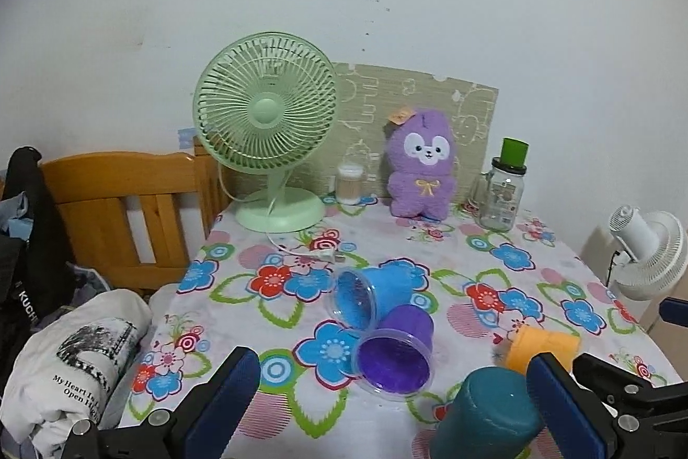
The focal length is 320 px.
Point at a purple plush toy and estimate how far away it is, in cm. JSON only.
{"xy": [421, 148], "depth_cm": 59.3}
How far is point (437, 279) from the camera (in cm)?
47.1
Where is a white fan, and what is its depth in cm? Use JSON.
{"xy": [656, 243], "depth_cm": 68.6}
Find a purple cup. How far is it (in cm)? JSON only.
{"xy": [392, 361], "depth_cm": 31.5}
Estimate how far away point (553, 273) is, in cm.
52.7
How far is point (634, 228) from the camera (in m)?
0.683
